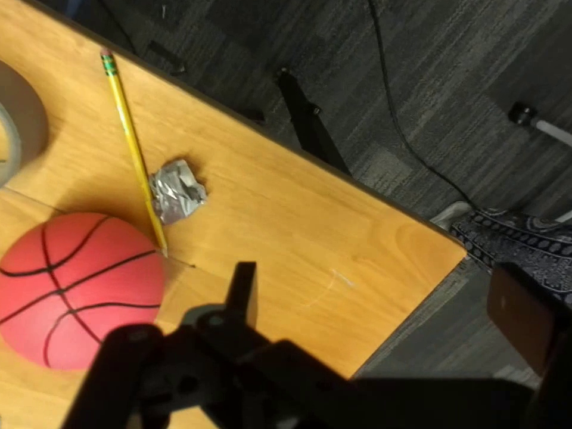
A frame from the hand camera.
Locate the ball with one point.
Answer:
(78,292)
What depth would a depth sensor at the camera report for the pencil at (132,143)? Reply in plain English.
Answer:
The image puts the pencil at (132,143) at a depth of 340 mm.
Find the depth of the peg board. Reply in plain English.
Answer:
I can't answer that: there isn't a peg board in the photo.
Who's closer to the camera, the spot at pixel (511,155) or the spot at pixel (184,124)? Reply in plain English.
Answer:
In the comparison between the spot at pixel (511,155) and the spot at pixel (184,124), the closer to the camera is the spot at pixel (184,124).
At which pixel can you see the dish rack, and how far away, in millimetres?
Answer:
I don't see any dish rack in this image.
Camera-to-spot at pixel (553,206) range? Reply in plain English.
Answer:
The range from the camera to the spot at pixel (553,206) is 1637 mm.
